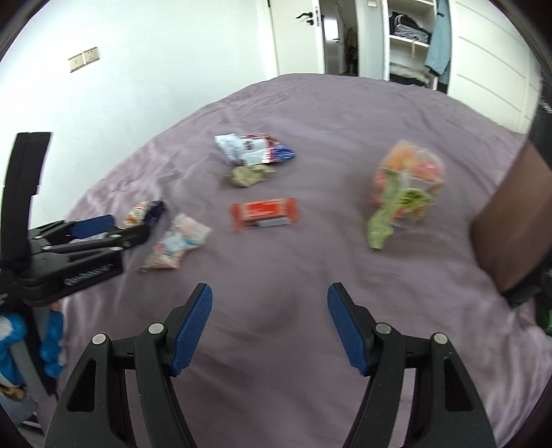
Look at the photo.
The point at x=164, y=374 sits two inches from the camera.
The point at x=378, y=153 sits eleven inches from the camera.
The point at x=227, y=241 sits eight inches from the camera.
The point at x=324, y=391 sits four inches from the camera.
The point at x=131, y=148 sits thirty-five inches from the camera.
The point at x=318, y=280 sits six inches from the camera.
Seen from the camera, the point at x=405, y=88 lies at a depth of twenty-five inches.
